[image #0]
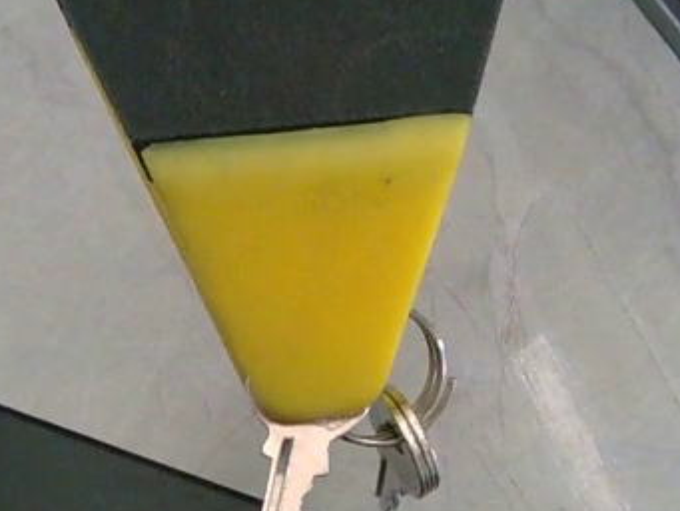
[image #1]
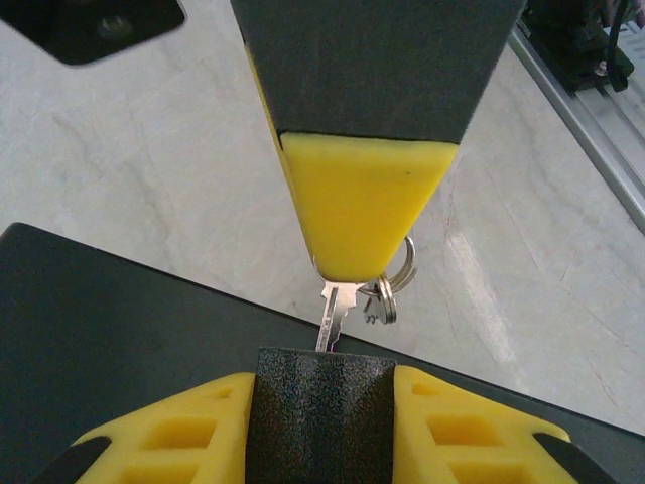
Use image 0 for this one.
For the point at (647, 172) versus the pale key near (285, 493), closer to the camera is the pale key near (285, 493).
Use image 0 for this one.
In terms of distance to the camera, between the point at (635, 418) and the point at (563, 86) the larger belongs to the point at (563, 86).
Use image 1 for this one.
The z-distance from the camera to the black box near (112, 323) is 11 centimetres.
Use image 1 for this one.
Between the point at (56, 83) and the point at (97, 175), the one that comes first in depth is the point at (97, 175).
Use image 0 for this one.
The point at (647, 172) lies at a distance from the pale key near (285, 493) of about 32 centimetres.
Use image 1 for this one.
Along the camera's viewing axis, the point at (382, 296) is 11 centimetres out.
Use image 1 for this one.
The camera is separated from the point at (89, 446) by 6 centimetres.
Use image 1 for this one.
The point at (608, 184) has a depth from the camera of 34 centimetres.
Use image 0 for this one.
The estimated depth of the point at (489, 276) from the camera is 34 centimetres.
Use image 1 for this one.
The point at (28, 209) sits 33 centimetres from the camera.
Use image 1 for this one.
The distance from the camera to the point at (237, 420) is 7 centimetres.
